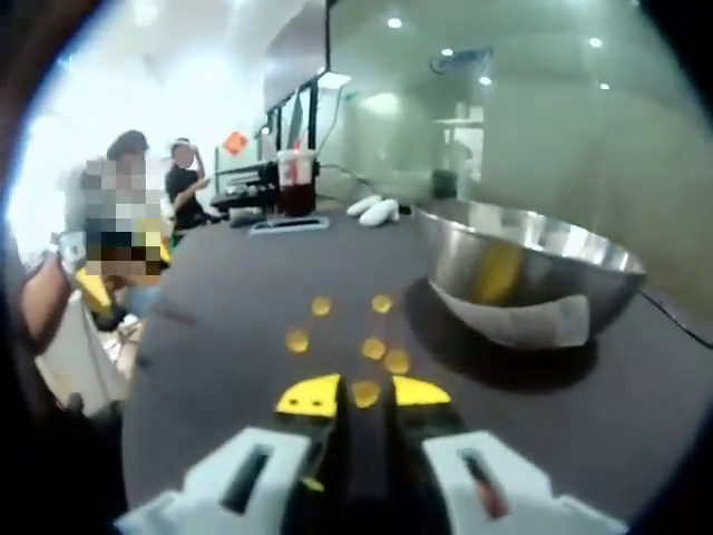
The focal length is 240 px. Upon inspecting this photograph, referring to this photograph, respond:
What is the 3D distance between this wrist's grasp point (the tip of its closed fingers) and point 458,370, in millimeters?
50

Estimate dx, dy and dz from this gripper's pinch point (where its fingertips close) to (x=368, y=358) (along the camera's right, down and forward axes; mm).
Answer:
(-10, 3, 19)

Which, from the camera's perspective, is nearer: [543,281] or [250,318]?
[543,281]

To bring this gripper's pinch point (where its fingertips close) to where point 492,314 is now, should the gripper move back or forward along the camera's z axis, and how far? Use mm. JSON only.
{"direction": "back", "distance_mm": 19}

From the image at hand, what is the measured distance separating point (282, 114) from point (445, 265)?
136.6 centimetres

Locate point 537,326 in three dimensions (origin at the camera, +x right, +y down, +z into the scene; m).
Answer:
(0.085, 0.028, 0.091)

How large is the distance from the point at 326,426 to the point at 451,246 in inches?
3.83

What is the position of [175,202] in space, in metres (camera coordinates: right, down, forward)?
(-1.630, -0.577, 1.443)

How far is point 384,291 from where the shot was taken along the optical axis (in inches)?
9.18

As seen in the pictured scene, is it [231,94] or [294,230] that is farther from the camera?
[231,94]

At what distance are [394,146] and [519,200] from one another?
0.530 metres

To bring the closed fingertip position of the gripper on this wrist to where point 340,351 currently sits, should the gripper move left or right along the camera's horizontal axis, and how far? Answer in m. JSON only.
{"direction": "left", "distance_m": 0.029}

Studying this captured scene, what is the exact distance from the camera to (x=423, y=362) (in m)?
0.143

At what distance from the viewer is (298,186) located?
570mm

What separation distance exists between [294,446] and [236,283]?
22.9 cm

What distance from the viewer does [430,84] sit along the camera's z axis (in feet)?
1.875

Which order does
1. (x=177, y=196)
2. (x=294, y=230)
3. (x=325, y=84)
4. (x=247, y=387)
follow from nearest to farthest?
(x=247, y=387)
(x=294, y=230)
(x=325, y=84)
(x=177, y=196)

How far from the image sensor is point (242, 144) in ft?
9.951

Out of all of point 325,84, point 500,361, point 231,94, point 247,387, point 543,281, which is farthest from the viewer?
point 231,94

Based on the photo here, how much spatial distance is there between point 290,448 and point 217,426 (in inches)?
2.96

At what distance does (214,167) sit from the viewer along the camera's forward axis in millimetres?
2991

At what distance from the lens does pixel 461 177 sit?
61.8 cm

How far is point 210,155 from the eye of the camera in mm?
2830

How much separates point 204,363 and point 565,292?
21.1 cm

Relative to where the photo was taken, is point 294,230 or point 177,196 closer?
point 294,230

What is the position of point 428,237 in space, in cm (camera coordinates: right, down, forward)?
(3.7, -1.9, 13.4)

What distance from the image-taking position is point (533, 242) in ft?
0.624
